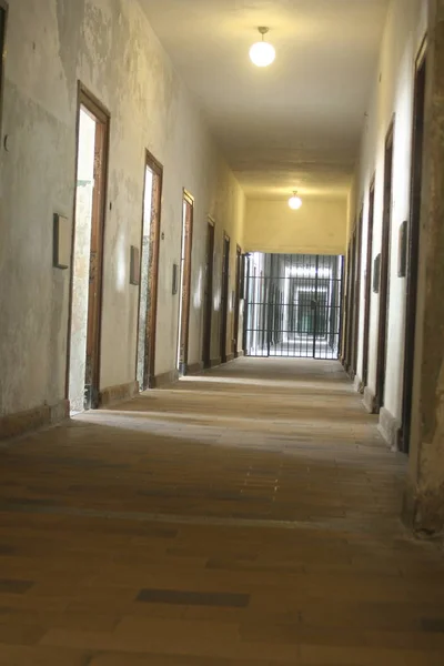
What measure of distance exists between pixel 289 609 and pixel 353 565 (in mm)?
539

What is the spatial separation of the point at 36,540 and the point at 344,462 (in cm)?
238

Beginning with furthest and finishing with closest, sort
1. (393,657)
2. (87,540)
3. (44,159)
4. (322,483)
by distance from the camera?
1. (44,159)
2. (322,483)
3. (87,540)
4. (393,657)

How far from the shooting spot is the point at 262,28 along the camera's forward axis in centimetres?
886

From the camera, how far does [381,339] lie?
24.9 feet

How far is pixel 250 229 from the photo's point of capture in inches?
811

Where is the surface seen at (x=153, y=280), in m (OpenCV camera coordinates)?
(-0.75, -0.58, 9.80)

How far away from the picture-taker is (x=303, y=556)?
9.67 feet

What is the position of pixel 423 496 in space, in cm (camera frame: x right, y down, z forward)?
(74, 60, 324)

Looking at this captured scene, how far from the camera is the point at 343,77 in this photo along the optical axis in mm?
10625

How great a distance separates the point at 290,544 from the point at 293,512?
0.54 metres

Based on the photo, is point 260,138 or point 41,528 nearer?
point 41,528

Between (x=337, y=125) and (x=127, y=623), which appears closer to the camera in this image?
(x=127, y=623)

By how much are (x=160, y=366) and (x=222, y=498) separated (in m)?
6.60

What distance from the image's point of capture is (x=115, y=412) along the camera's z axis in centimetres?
721

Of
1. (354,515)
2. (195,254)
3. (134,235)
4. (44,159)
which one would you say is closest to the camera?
(354,515)

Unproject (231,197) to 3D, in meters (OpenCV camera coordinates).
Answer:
(0.19, -2.67, 17.41)

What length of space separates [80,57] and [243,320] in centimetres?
1480

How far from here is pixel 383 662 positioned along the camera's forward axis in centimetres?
202

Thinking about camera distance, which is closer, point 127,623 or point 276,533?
point 127,623

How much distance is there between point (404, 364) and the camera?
5.59 m

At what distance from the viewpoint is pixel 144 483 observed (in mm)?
4141

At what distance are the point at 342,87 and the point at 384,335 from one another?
4.81 meters
